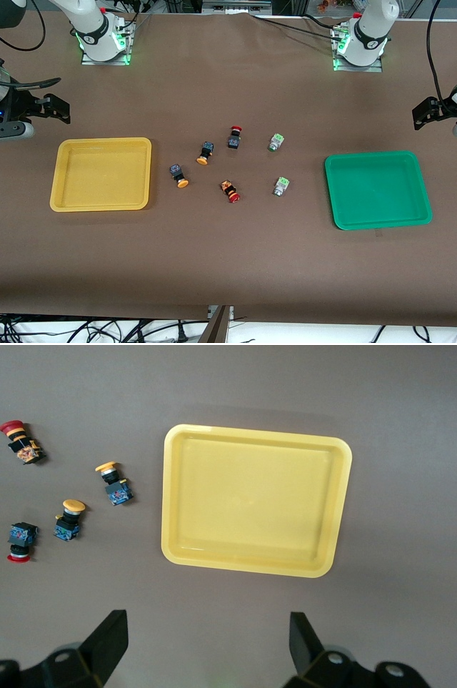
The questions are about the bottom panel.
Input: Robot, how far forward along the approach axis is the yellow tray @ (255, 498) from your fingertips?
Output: 379 millimeters
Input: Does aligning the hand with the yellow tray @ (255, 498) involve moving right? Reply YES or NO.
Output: YES
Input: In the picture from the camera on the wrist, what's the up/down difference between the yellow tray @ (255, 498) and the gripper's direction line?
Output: up by 52 millimeters
